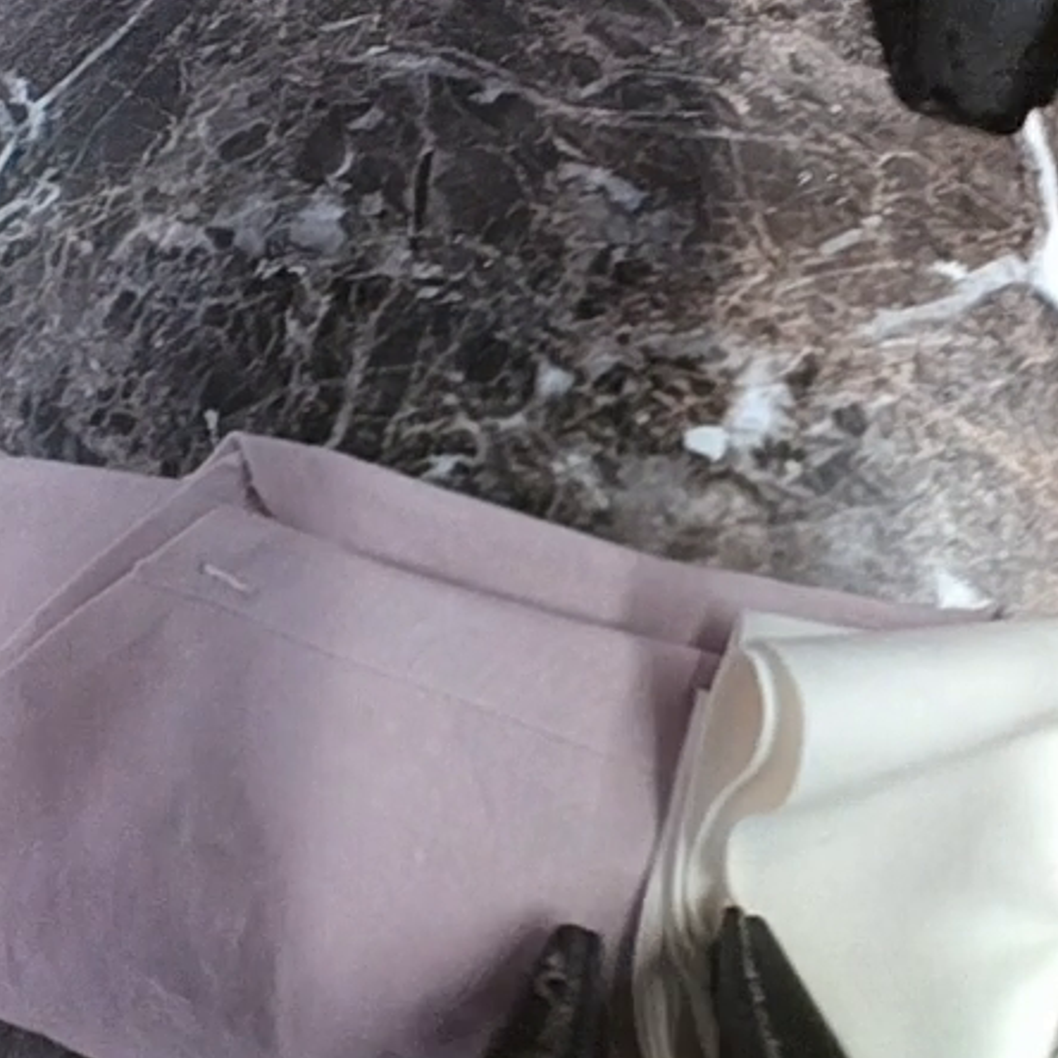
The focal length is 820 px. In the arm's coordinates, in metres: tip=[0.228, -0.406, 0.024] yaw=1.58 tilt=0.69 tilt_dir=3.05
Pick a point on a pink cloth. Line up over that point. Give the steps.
Pink cloth: at (277, 737)
Spot straight below the gripper: (662, 953)
Offset right in the image ~ -0.049 m
Offset up in the image ~ 0.027 m
Image right, in the arm's axes = (cos(yaw), sin(yaw)) = (cos(1.58), sin(1.58)) = (-0.009, 1.000)
Image up, in the arm's axes = (-sin(yaw), cos(yaw)) = (-1.000, -0.009)
Move = offset right * image right + offset up * image up = -0.049 * (-0.009, 1.000) + 0.027 * (-1.000, -0.009) = (-0.027, -0.049) m
New position = tip + move = (0.228, -0.406) + (-0.027, -0.049) = (0.201, -0.455) m
Distance to move = sqrt((-0.027)**2 + (-0.049)**2) = 0.056 m
Lined up before moving (within 0.02 m)? 0.056 >= 0.02, so no
